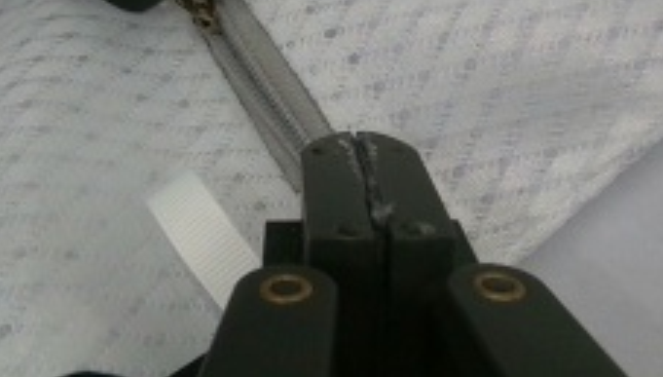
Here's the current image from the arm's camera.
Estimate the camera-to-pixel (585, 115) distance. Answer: 11.7cm
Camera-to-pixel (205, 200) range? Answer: 11.0cm
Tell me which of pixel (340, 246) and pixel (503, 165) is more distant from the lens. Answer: pixel (503, 165)
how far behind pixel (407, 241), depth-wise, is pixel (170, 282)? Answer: 3.6cm
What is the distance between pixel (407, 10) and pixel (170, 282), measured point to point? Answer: 7.2cm
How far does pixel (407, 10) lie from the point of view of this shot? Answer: 13.0cm
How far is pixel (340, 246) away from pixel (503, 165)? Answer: 5.1cm
